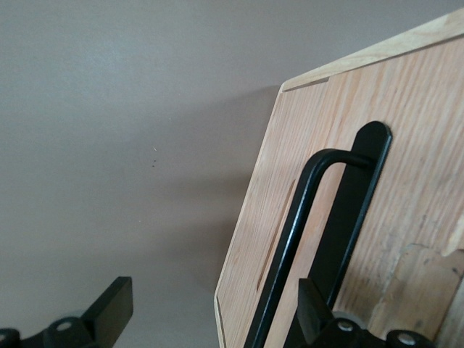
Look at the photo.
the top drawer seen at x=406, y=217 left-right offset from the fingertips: right by 8.7 cm
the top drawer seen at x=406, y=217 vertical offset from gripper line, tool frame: up by 4.2 cm
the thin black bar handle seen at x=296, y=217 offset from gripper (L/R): right by 4.5 cm
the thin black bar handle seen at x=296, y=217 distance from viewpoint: 14.7 cm
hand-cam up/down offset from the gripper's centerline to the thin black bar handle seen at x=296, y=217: up by 3.4 cm
